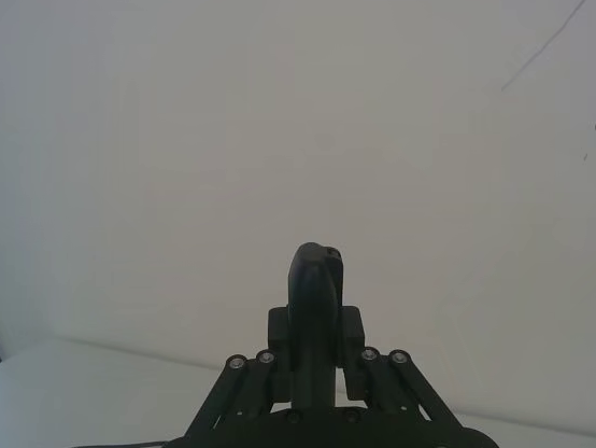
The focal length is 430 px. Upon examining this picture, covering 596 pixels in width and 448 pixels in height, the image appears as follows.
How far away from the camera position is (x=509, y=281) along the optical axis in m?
0.418

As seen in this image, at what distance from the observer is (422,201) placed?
427mm

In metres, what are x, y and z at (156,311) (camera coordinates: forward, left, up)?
(0.628, 0.211, -0.131)

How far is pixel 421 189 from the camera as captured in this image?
0.423 metres

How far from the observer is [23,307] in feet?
2.529

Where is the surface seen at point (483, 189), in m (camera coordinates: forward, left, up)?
(0.401, -0.175, 0.033)

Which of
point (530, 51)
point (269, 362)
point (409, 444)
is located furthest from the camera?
point (530, 51)

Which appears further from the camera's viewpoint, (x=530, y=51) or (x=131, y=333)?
(x=131, y=333)

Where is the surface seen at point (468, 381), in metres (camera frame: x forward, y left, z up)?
(0.467, -0.190, -0.175)

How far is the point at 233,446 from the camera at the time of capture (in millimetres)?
100

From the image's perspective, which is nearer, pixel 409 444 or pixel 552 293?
pixel 409 444

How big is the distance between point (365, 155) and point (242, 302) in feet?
0.834

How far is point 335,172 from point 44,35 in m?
0.426

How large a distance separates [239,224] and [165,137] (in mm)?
141

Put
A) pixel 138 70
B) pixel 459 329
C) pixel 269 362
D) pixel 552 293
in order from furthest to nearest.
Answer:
pixel 138 70 > pixel 459 329 > pixel 552 293 > pixel 269 362

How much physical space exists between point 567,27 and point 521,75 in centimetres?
4.6

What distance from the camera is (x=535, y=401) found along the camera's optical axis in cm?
44.4

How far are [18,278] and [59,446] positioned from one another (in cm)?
37.1

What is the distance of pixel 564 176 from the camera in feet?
1.223

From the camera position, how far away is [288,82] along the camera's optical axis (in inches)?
17.39

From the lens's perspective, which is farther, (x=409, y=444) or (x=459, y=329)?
(x=459, y=329)

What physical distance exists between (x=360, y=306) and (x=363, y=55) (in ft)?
0.883

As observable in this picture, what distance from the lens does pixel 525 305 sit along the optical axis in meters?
0.419
